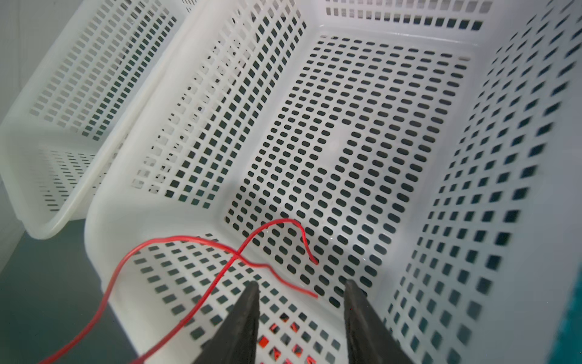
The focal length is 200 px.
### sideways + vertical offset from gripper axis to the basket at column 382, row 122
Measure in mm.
89 mm right; 39 mm up

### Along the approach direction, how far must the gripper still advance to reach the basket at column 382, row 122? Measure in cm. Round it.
around 15 cm

